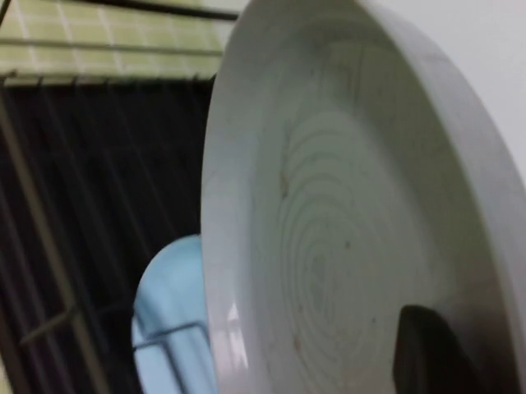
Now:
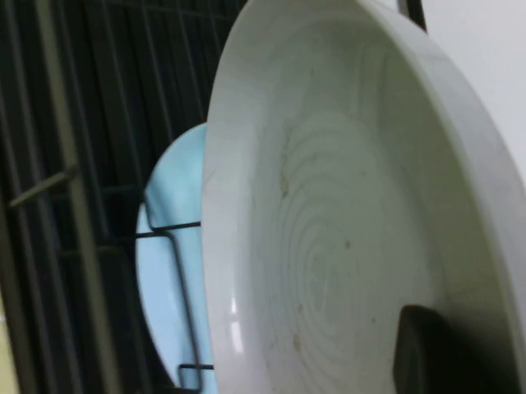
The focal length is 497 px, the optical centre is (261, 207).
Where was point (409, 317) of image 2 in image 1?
on the gripper
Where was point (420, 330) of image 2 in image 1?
on the gripper
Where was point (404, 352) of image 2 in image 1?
on the gripper
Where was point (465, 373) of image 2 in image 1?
on the gripper
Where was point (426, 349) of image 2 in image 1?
on the gripper
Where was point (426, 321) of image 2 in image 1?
on the gripper
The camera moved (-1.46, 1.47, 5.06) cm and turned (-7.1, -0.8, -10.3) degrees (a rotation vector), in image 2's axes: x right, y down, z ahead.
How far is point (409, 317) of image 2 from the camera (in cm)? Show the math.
Match in image 1: it moves with the camera, so can't triangulate
Depth by eye ≈ 10.8 cm
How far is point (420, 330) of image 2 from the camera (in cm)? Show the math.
Match in image 1: it moves with the camera, so can't triangulate
Depth by eye ≈ 10.1 cm
